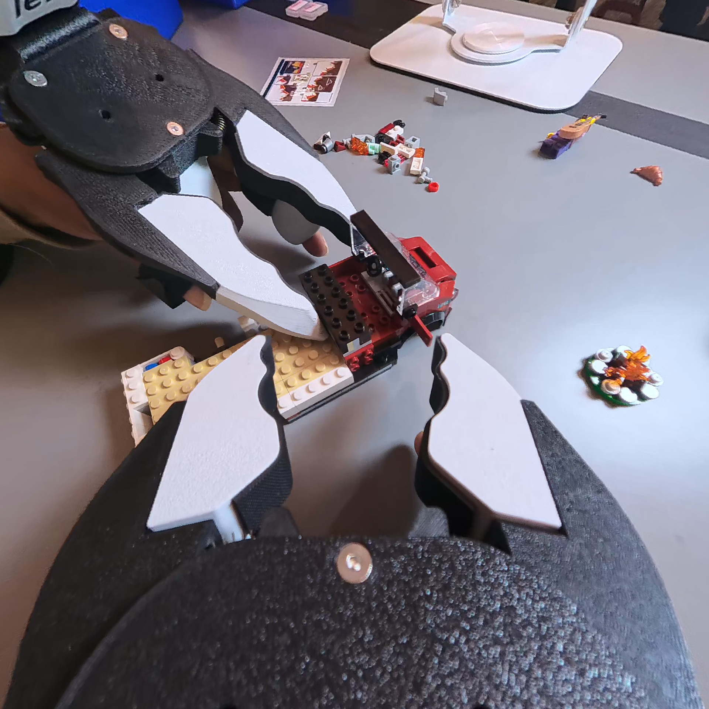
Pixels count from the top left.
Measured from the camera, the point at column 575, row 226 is 0.209 m away.
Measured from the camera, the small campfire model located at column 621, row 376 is 0.151 m away.
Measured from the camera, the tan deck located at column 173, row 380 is 0.155 m away.
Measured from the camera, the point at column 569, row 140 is 0.236 m away.
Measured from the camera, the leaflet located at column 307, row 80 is 0.320 m away.
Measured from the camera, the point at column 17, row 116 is 0.106 m away.
